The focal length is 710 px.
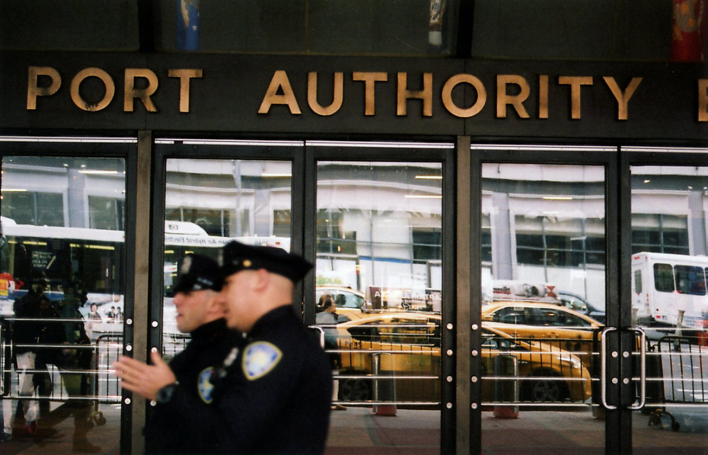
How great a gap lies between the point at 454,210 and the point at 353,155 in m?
0.93

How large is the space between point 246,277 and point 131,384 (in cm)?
55

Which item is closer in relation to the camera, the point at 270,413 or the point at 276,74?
the point at 270,413

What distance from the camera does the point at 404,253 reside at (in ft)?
19.1

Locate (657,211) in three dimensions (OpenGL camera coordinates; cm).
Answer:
(248, 13, -586)

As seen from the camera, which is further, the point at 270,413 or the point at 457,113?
the point at 457,113

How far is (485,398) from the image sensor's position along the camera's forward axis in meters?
5.72

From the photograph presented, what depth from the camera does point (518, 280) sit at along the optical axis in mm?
5777

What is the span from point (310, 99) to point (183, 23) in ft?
3.96

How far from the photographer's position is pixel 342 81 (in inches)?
225

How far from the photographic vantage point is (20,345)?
18.7 feet

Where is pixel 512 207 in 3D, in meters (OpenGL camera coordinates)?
(1.29, 0.16, -5.84)

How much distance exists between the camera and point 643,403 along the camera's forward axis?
5625 millimetres

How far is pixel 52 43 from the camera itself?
575 centimetres

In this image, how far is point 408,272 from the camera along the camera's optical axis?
19.0 feet

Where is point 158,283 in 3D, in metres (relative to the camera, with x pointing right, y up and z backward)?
(-1.55, -0.44, -5.64)

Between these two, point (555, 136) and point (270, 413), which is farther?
point (555, 136)

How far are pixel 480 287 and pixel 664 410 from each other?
1780 mm

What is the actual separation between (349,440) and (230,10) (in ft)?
11.8

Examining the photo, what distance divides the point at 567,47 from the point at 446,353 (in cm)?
268

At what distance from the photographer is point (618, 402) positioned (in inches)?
224
